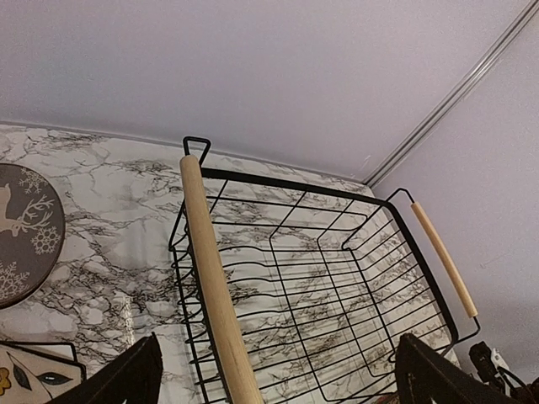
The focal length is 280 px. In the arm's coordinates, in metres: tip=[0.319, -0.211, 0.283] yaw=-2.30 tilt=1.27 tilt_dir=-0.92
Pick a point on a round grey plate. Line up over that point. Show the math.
Round grey plate: pixel (32, 222)
Spot straight below the gripper: (153, 397)
Offset right in the picture ≈ -0.217 m
Offset up in the picture ≈ 0.157 m
Picture right, in the arm's axes = (cos(yaw), sin(yaw)) = (cos(-2.30), sin(-2.30)) = (-0.666, -0.746)
Picture up, in the arm's axes = (-sin(yaw), cos(yaw)) = (0.746, -0.666)
Move = offset right * picture right + offset up * picture up = -0.217 * (-0.666, -0.746) + 0.157 * (0.746, -0.666) = (0.262, 0.057) m
New position = tip + move = (0.319, -0.211) + (0.262, 0.057) = (0.581, -0.154) m
Length of the move = sqrt(0.262^2 + 0.057^2) = 0.268 m
Lined up already (within 0.02 m)? 0.268 >= 0.02, so no
